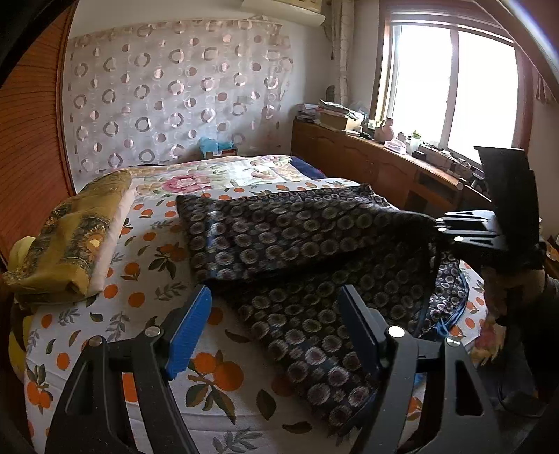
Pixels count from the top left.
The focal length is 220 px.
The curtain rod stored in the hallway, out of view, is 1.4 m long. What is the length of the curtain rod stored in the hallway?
1.4 m

How far away does the spot at pixel (248, 173) sit from the point where this was shot?
1143 mm

Can you tell how far the point at (296, 237) is from the camera?
223 mm

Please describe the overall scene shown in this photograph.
The photograph shows a bedroom with a bed covered by a floral sheet, on which a dark patterned cloth is spread. Black gripper fingers are visible at the bottom edge, and another black robotic device reaches in from the right. A wooden cabinet with items on top stands near a bright window in the background.

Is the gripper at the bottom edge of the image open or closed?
The gripper is open.

Which is farther from the spot the photo was taken from, the spot at pixel (213, 131) or the spot at pixel (194, 244)?
The spot at pixel (213, 131)

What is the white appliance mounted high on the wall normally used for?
It appears to be an air conditioner, which is normally used for cooling a room.

